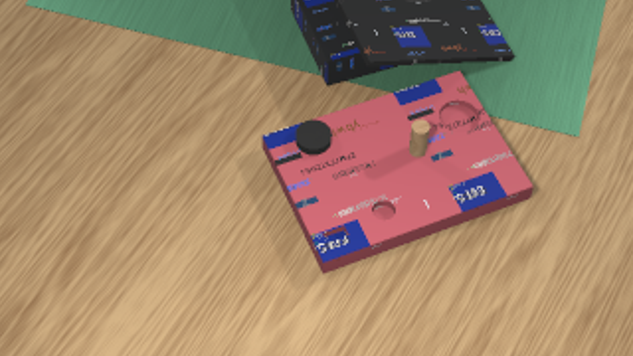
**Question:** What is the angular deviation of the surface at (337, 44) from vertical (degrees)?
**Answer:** approx. 90°

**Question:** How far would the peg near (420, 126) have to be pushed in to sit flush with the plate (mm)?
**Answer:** approx. 28 millimeters

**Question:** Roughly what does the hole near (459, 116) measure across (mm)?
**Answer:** approx. 28 millimeters

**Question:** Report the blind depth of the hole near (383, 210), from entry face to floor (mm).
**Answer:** approx. 7 millimeters

